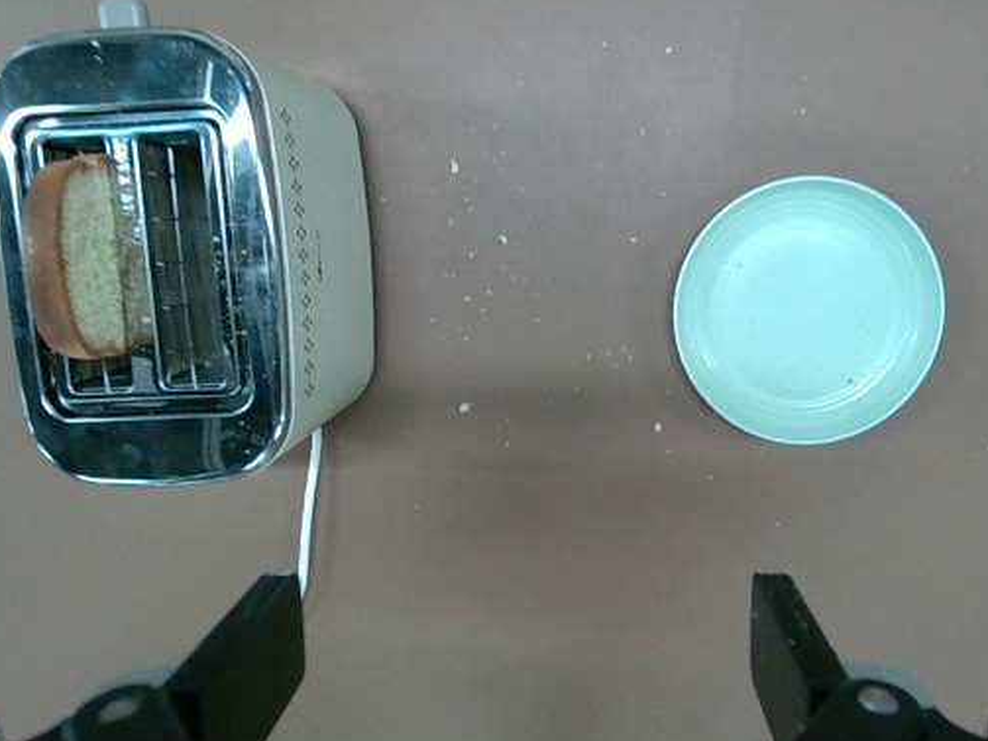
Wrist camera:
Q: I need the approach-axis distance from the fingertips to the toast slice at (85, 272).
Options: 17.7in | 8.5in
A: 8.5in
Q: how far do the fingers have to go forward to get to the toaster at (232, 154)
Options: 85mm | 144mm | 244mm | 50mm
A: 244mm
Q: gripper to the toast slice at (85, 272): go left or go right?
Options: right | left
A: left
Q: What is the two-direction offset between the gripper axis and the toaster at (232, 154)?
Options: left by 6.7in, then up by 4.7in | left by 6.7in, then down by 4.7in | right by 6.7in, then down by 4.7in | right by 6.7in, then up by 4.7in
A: left by 6.7in, then up by 4.7in
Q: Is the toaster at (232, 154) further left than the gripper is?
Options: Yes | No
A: Yes
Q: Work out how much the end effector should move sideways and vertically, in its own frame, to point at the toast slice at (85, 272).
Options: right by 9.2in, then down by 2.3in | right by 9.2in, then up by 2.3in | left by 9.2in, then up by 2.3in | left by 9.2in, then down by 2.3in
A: left by 9.2in, then up by 2.3in
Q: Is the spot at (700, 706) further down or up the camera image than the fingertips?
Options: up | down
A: down
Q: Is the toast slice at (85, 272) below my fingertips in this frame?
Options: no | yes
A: no
